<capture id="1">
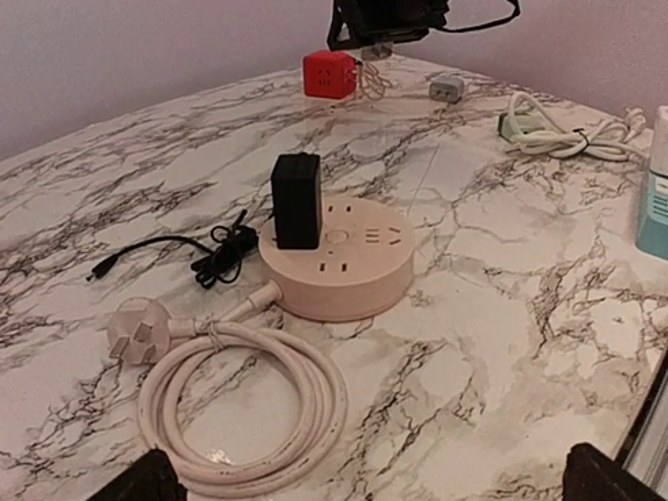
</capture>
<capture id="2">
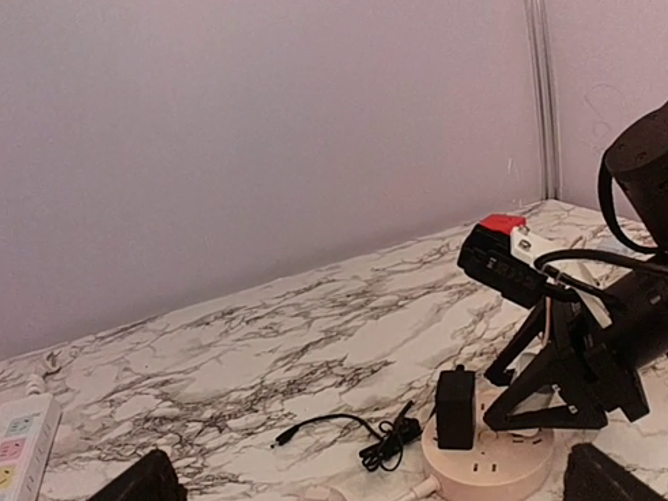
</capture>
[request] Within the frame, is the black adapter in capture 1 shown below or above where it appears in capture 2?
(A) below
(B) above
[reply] B
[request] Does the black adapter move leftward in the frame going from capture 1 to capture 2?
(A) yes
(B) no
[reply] B
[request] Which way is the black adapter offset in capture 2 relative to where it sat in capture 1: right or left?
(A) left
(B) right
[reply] B
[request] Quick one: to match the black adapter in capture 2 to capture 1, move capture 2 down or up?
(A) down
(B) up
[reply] B
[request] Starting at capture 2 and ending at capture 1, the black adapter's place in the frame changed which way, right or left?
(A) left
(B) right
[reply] A
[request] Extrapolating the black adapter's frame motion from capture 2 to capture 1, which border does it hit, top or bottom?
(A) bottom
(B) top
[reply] B
